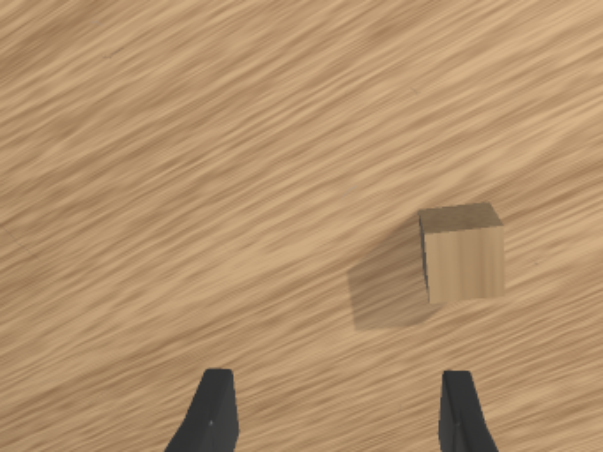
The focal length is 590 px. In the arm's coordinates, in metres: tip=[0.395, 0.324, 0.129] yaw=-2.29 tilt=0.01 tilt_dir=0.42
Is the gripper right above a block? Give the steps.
Block: at (462, 253)
Where the gripper would land: (350, 235)
Offset right in the picture ≈ 0.043 m
Offset up in the picture ≈ 0.003 m
Picture right, in the arm's axes = (cos(yaw), sin(yaw)) = (cos(-2.29), sin(-2.29)) = (-0.659, -0.752)
Picture up, in the arm's axes = (-sin(yaw), cos(yaw)) = (0.752, -0.659)
Move = offset right × picture right + offset up × picture up = 0.043 × (-0.659, -0.752) + 0.003 × (0.752, -0.659) = (-0.026, -0.034) m
New position = tip + move = (0.395, 0.324) + (-0.026, -0.034) = (0.369, 0.290) m
Distance to move = √((-0.026)² + (-0.034)²) = 0.043 m
Lined up (within 0.02 m)? 0.043 ≥ 0.02, so no
